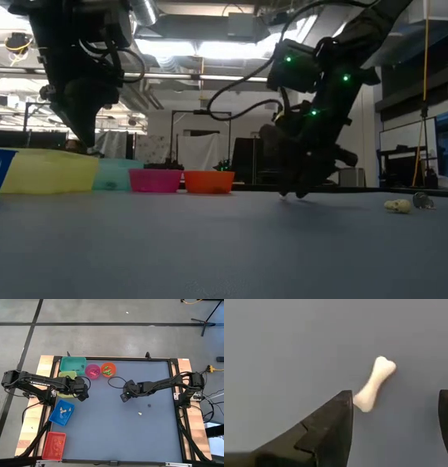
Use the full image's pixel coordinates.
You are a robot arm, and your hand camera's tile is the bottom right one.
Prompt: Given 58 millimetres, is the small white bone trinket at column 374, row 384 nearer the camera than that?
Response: no

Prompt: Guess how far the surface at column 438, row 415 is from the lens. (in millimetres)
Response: 109 millimetres

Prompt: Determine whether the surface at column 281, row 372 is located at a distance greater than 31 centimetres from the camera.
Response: no

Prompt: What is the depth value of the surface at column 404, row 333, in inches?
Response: 4.5 inches

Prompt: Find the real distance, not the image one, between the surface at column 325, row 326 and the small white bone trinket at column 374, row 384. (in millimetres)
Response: 38 millimetres

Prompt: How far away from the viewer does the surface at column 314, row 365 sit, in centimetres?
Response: 12.7 centimetres

